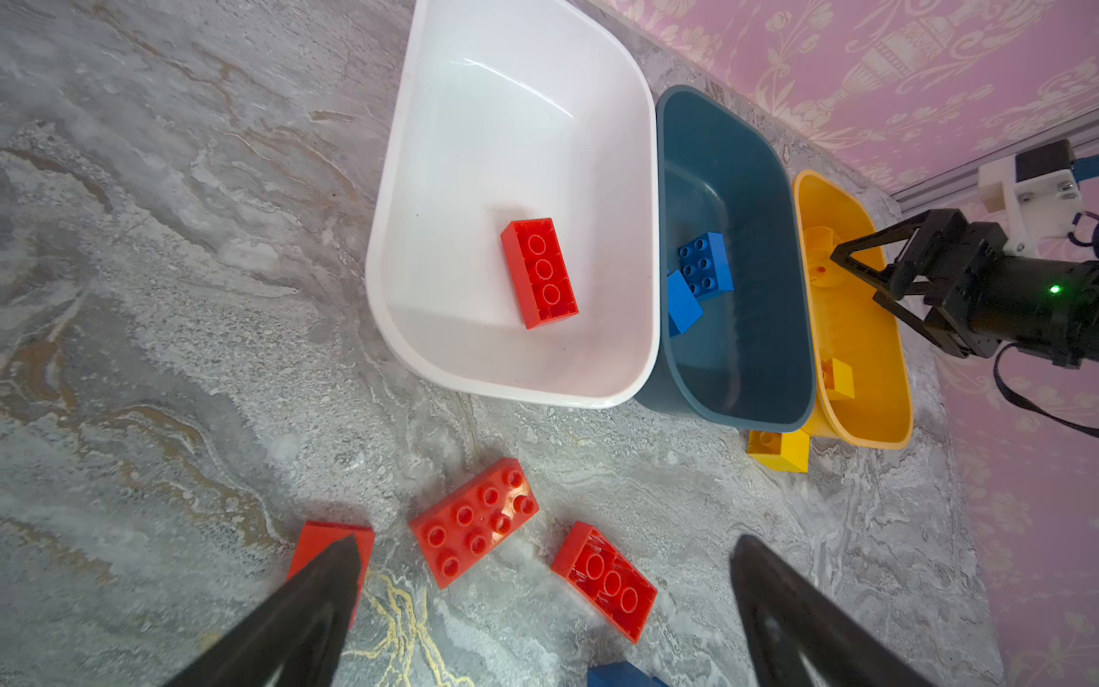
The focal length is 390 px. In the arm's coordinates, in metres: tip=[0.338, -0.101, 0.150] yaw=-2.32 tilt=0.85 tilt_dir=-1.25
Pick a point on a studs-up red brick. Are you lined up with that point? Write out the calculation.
Studs-up red brick: pixel (475, 518)
Spot straight below the gripper: (418, 498)
Offset right in the picture: about 0.027 m
Offset up in the picture: about -0.009 m
Picture right, in the arm's axes = (cos(yaw), sin(yaw)) = (cos(-2.32), sin(-2.32)) = (-0.681, -0.732)
Picture up, in the arm's axes = (-sin(yaw), cos(yaw)) = (0.732, -0.681)
Move = offset right * picture right + offset up * picture up = 0.027 * (-0.681, -0.732) + (-0.009) * (0.732, -0.681) = (-0.025, -0.014) m
Goal = tip + move = (0.338, -0.101) + (-0.025, -0.014) = (0.313, -0.115) m
Length of the move = sqrt((-0.025)^2 + (-0.014)^2) = 0.029 m
Lined up (within 0.02 m)? 0.029 >= 0.02, so no
